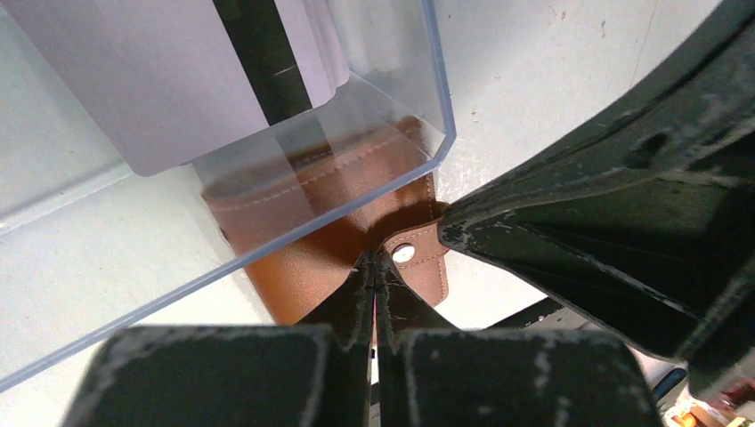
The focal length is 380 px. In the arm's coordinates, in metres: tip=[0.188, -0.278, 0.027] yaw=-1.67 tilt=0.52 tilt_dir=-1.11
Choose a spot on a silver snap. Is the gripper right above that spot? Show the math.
Silver snap: at (400, 251)
Spot straight below the gripper: (356, 234)
Offset right in the picture ≈ 0.011 m
Offset up in the picture ≈ 0.002 m
Picture right, in the arm's axes = (cos(yaw), sin(yaw)) = (cos(-1.67), sin(-1.67)) = (-0.099, -0.995)
Picture up, in the arm's axes = (-sin(yaw), cos(yaw)) = (0.995, -0.099)
Move = offset right × picture right + offset up × picture up = 0.011 × (-0.099, -0.995) + 0.002 × (0.995, -0.099) = (0.001, -0.011) m
Target = tip + move = (0.188, -0.278) + (0.001, -0.011) = (0.189, -0.289) m
Length of the move = √(0.001² + (-0.011)²) = 0.011 m
Lined up (within 0.02 m)? 0.011 < 0.02, so yes
